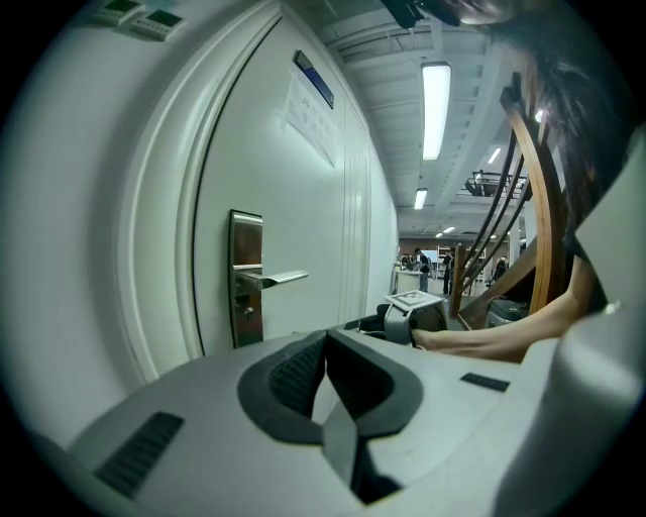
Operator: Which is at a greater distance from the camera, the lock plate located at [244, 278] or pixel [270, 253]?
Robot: Pixel [270, 253].
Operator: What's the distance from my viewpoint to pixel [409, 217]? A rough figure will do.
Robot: 139 inches.
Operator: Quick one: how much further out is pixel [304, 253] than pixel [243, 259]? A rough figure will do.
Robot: 7 inches.
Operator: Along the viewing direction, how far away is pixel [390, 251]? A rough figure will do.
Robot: 89 inches.
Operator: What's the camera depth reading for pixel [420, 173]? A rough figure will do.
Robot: 86 inches.
